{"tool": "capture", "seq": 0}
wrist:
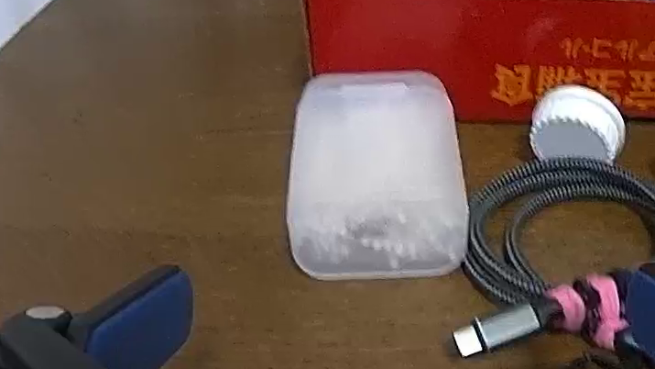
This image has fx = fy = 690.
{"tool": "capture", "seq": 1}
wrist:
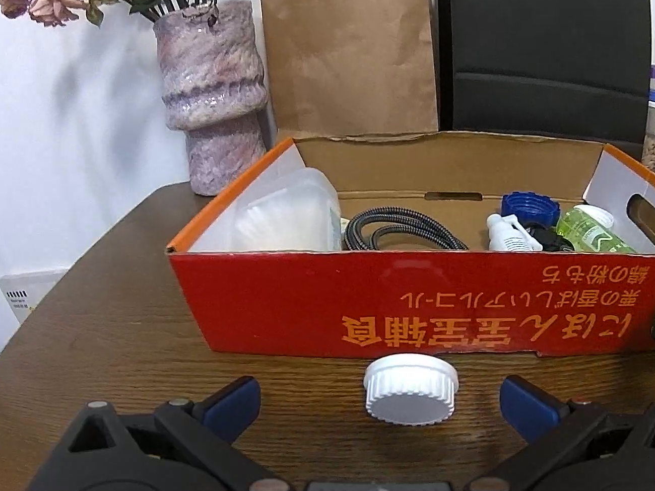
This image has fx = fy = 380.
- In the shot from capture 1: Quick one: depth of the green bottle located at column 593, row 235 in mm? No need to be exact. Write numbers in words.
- Two hundred forty-three millimetres
